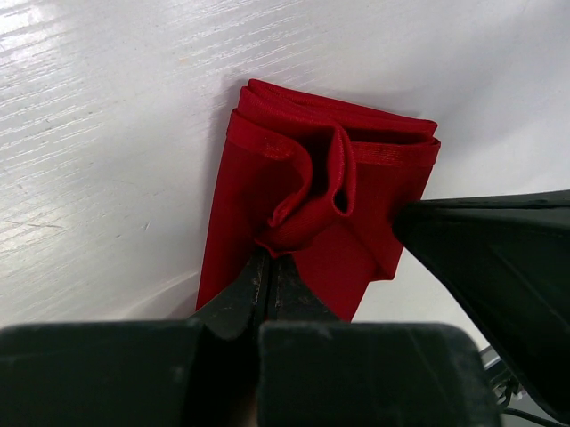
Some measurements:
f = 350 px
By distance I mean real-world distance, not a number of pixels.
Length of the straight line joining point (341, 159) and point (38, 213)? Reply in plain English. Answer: Roughly 3.9 in.
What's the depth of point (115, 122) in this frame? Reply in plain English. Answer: Somewhere near 4.2 in.
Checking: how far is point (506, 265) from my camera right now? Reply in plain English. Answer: It's 4.2 in away.
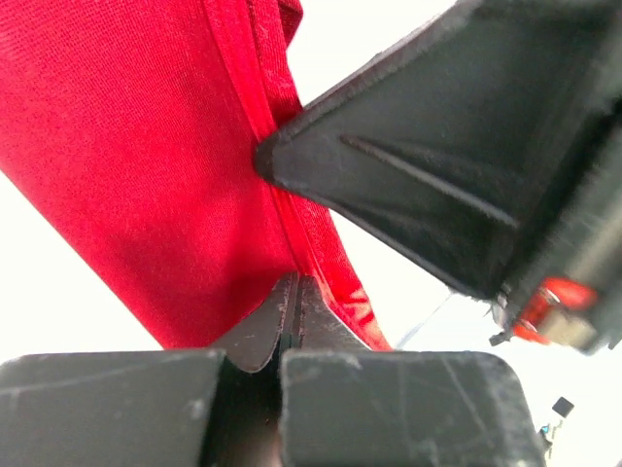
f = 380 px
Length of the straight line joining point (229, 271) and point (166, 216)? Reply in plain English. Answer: Roughly 1.2 in.
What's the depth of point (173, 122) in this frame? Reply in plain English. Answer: Somewhere near 4.1 in.
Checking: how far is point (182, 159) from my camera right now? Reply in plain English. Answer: It's 4.3 in away.
